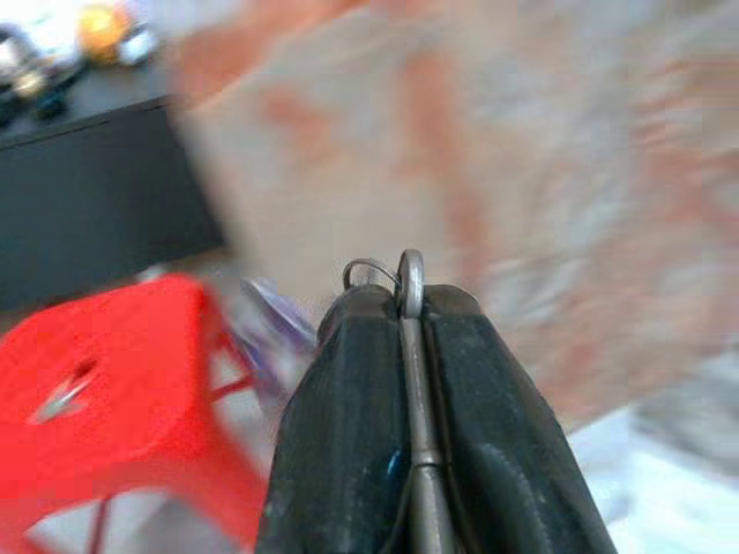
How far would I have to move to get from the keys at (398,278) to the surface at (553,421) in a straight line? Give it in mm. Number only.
41

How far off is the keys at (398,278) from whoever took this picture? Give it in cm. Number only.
9

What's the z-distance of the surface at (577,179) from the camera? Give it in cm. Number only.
34

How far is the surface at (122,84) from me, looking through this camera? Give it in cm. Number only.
82

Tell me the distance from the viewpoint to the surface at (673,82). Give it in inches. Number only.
13

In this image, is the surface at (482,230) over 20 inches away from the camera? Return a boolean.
False

